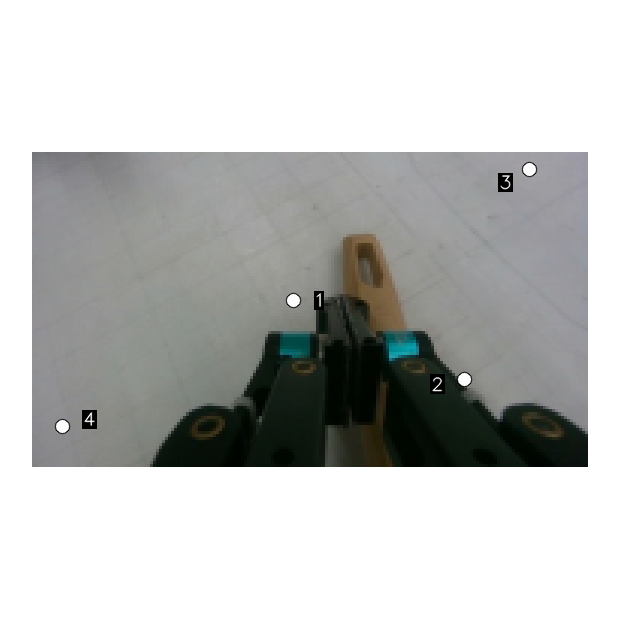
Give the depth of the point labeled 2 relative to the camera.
112 millimeters.
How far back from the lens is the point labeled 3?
Its depth is about 144 millimeters.
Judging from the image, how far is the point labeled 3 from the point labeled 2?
Looks like 116 millimeters.
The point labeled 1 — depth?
Maybe 130 millimeters.
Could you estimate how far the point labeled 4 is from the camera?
Roughly 119 millimeters from the viewpoint.
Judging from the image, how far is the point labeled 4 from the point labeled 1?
111 millimeters
